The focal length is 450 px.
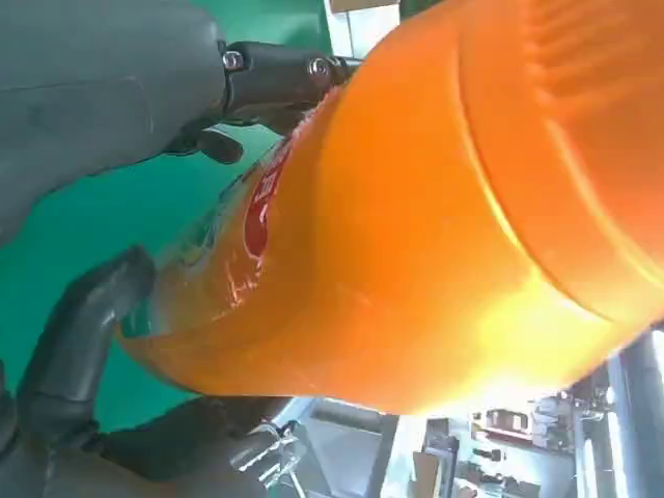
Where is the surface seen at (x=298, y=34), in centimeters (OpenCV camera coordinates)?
(-5.5, -34.6, 72.2)

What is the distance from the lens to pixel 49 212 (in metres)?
0.324

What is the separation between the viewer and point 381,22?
3.922 feet

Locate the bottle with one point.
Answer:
(441, 227)

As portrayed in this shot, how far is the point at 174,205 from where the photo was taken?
1.489 ft

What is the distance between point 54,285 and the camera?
0.327 m

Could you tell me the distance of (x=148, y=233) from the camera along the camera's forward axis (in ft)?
1.380

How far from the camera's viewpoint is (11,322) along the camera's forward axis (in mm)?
296

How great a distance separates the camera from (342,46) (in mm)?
938

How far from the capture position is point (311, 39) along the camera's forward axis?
76.7 centimetres
